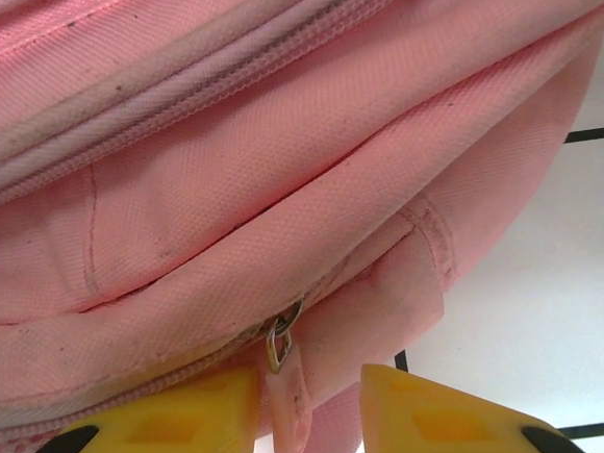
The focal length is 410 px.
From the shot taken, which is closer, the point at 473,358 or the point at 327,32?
the point at 327,32

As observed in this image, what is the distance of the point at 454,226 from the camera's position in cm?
9.5

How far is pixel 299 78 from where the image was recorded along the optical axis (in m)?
0.077

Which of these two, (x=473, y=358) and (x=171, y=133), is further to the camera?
(x=473, y=358)

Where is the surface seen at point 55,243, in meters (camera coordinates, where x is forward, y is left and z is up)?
(0.082, 0.050, -0.003)

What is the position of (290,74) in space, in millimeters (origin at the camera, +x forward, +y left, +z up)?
(78, 2, 29)

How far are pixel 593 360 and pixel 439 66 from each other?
12.3 centimetres

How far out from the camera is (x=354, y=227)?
7.3 centimetres

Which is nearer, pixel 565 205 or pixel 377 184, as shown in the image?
pixel 377 184

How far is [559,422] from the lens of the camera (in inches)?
5.29

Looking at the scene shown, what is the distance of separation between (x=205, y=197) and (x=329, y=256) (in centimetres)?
2.5

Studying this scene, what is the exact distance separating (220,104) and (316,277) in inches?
1.50

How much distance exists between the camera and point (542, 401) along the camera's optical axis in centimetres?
13.5

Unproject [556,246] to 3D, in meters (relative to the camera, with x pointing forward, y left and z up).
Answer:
(0.144, -0.090, -0.007)

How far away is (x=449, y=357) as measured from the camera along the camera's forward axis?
0.139 meters

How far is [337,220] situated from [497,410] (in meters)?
0.042

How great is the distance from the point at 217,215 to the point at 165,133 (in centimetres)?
2.2

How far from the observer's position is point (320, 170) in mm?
75

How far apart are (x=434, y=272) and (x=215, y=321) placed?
0.053m

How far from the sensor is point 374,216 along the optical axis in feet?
0.241

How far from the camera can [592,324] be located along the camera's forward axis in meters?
0.139
